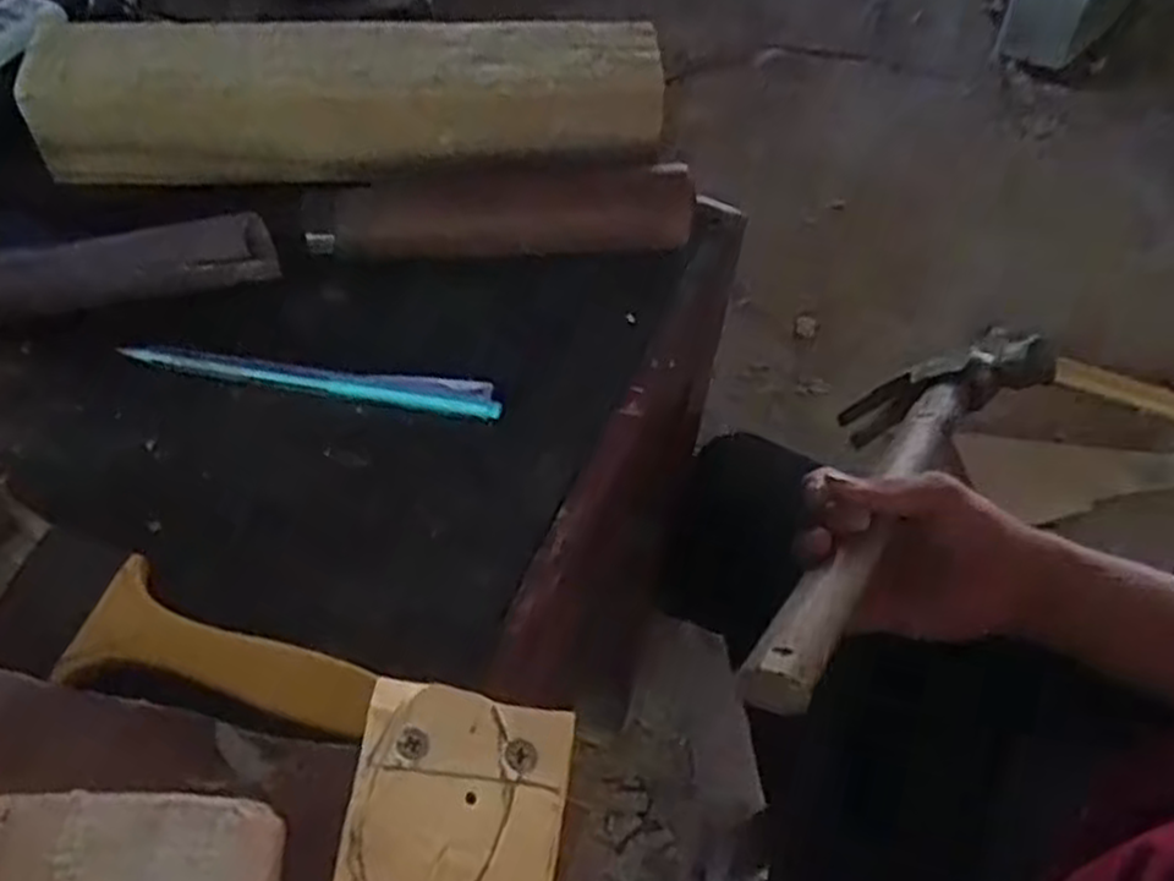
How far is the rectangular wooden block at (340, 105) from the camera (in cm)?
39.6
